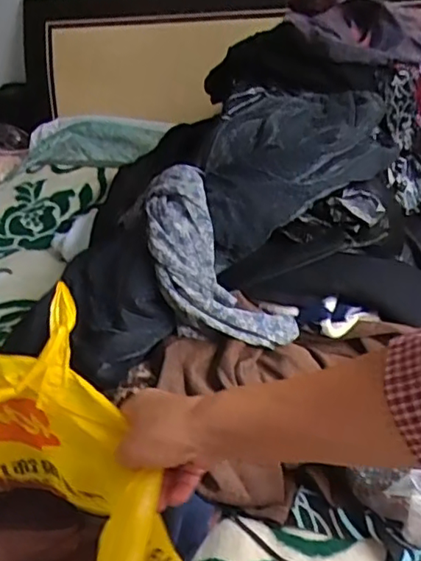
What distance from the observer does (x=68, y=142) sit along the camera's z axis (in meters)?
1.758

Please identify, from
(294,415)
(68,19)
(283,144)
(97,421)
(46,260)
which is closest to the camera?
(294,415)

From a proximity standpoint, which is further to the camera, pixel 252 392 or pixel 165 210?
pixel 165 210

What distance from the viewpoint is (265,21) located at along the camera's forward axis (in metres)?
1.412

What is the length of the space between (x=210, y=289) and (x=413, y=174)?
1.538 feet

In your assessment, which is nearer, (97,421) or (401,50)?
(97,421)

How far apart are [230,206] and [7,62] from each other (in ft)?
5.148

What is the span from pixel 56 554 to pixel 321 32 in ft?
2.973

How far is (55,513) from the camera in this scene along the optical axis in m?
0.664

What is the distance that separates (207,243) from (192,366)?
16.0cm

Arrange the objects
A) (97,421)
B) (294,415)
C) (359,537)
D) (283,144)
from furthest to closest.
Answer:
(283,144), (359,537), (97,421), (294,415)

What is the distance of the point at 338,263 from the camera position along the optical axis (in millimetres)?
851

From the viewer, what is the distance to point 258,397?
1.343 ft

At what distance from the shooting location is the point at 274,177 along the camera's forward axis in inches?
30.45

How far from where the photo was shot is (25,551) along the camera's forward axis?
60.5 cm

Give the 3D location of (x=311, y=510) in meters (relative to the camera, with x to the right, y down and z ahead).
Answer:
(0.126, 0.285, 0.729)

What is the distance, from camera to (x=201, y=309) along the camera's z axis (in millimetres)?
751

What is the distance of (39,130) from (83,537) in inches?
58.34

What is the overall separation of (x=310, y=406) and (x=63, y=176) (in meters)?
1.311

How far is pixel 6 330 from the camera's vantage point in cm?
115.3

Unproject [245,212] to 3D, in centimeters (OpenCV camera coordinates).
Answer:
(4.6, -8.9, 75.9)

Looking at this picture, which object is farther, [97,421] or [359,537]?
[359,537]

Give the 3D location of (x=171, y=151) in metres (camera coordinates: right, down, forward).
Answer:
(-0.086, -0.286, 1.287)
